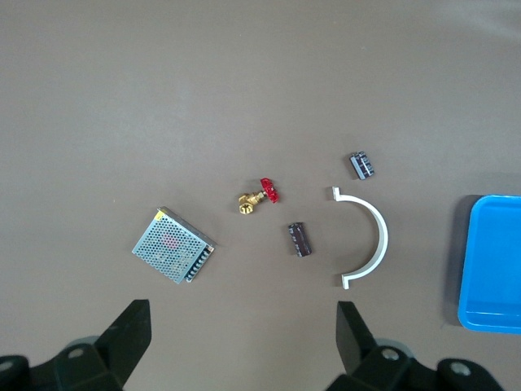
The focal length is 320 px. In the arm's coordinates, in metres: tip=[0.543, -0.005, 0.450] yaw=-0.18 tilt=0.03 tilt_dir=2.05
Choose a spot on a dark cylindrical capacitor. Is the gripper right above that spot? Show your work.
Dark cylindrical capacitor: at (295, 228)
Going straight down, the gripper lands at: (263, 216)
Gap right in the picture ≈ 0.062 m
Gap up in the picture ≈ -0.022 m
Picture right, in the arm's axes = (cos(yaw), sin(yaw)) = (cos(-0.18), sin(-0.18)) = (0.984, -0.179)
Picture up, in the arm's axes = (-sin(yaw), cos(yaw)) = (0.179, 0.984)
Move = gap right * picture right + gap up * picture up = 0.062 * (0.984, -0.179) + (-0.022) * (0.179, 0.984) = (0.057, -0.033) m
New position = tip + move = (0.543, -0.005) + (0.057, -0.033) = (0.600, -0.038) m
Length of the move = sqrt(0.057^2 + (-0.033)^2) = 0.066 m
Lined up (within 0.02 m)? 0.066 >= 0.02, so no
